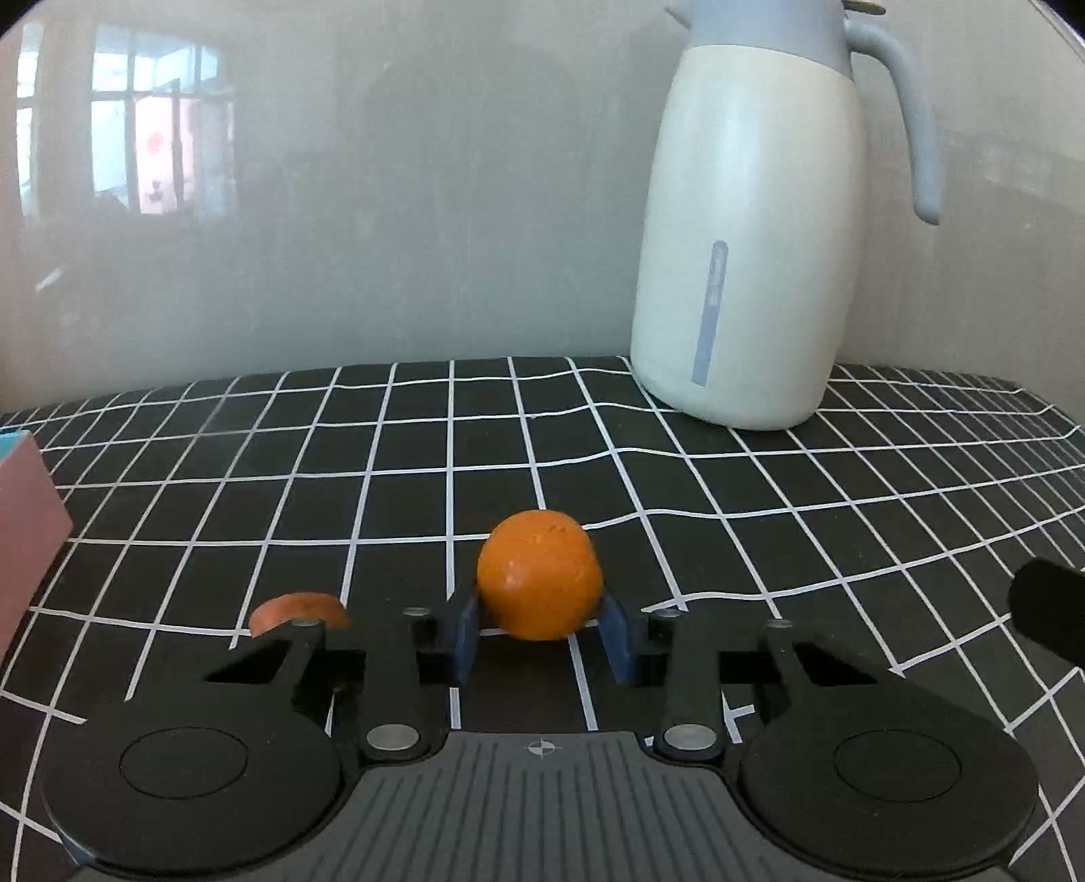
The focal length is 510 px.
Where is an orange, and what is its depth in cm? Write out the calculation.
Location: (540, 577)
Opposite edges: (507, 519), (570, 632)
Apparent size = sqrt((570 - 507)^2 + (632 - 519)^2) = 129 px
Actual size: about 3.4 cm
Depth = focal length * actual size / apparent size = 510 * 3.4 / 129 = 13.4 cm
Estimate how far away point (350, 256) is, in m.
0.291
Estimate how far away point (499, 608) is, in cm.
12.6
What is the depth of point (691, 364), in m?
0.247
